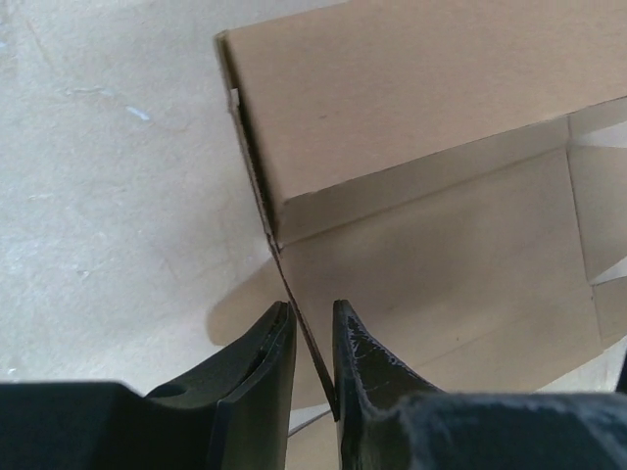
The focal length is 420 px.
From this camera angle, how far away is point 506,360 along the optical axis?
252 mm

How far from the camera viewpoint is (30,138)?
17.2 cm

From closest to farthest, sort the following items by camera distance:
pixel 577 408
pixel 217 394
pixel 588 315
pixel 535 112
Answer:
1. pixel 577 408
2. pixel 217 394
3. pixel 535 112
4. pixel 588 315

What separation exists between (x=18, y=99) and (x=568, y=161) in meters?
0.288

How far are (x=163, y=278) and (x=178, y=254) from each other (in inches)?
0.51

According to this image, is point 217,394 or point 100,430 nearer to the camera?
point 100,430

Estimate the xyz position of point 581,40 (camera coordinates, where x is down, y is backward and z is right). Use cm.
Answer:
(-5.5, -11.4, 7.5)

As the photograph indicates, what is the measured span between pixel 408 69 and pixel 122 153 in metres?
0.130

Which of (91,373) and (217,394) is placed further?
(91,373)

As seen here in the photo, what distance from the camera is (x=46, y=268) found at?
7.00 inches

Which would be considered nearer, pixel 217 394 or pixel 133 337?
pixel 217 394

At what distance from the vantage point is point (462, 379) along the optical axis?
0.798ft

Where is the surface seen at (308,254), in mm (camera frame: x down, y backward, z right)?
(10, -211, -2)

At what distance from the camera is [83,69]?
6.90 inches

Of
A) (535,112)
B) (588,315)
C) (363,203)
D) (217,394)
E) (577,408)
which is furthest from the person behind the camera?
(588,315)

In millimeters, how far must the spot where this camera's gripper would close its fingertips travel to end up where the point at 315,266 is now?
65

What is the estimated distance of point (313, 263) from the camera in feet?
0.695

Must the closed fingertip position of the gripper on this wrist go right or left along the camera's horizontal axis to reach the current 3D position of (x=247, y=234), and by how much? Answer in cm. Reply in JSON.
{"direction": "left", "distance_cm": 3.1}

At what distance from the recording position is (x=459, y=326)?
0.786ft

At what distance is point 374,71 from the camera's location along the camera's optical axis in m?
0.105

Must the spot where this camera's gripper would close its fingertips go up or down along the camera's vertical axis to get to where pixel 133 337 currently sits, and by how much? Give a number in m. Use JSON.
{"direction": "down", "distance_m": 0.019}

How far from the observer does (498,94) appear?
0.353 ft

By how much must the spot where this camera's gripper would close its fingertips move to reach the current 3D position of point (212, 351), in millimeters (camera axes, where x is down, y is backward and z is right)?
(29, -54, -48)

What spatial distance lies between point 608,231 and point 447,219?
0.128 metres

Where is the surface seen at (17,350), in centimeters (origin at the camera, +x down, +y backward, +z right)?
(4.7, -17.7, -12.1)

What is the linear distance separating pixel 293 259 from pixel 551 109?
132 mm

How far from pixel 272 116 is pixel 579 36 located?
0.090 metres
